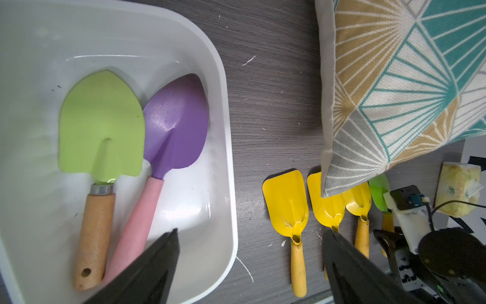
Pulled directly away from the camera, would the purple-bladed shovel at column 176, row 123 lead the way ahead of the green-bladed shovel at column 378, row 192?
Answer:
no
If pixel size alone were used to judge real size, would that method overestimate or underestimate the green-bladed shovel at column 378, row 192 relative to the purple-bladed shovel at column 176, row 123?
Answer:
underestimate
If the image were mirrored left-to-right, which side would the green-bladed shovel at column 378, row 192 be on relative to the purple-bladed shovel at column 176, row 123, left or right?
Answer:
left
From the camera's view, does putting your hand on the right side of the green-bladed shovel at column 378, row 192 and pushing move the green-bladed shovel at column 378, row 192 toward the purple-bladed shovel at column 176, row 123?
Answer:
yes
